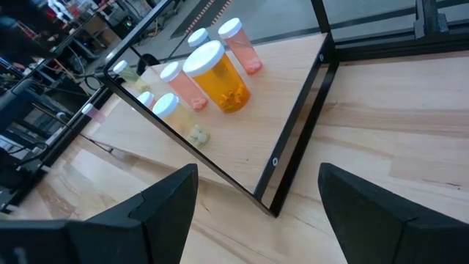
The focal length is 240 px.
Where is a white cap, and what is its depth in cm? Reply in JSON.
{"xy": [206, 56], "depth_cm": 22.2}
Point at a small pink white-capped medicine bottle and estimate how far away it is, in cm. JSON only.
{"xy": [90, 111], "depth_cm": 49.6}
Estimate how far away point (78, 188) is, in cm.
43.0
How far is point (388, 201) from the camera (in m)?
0.068
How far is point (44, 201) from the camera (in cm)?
46.5
